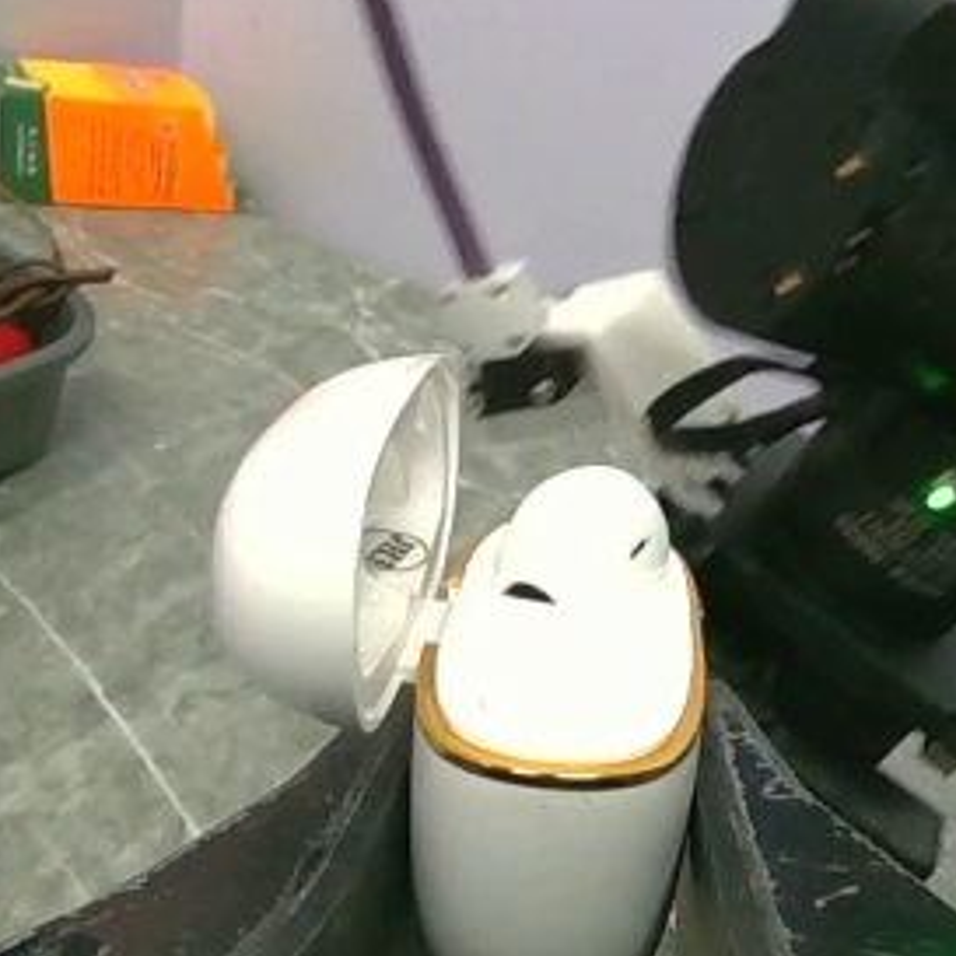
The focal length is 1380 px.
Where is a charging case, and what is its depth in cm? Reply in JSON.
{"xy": [548, 656], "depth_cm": 11.0}
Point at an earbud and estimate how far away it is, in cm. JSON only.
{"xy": [586, 534], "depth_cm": 12.3}
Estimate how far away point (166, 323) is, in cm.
73.2
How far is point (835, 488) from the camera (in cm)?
31.0
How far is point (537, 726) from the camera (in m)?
0.102
